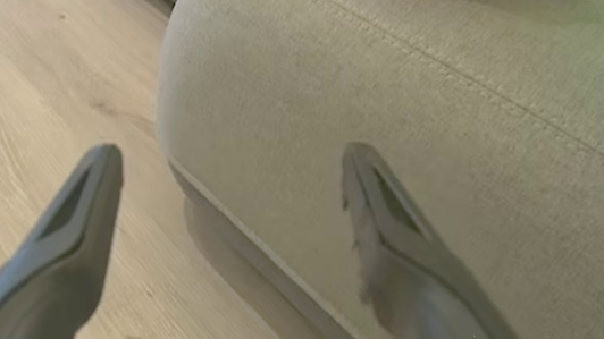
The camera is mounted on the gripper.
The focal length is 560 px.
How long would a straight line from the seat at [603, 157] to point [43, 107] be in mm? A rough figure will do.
650mm.
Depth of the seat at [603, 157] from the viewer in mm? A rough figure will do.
312mm.
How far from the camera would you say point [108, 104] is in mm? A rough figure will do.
742mm.
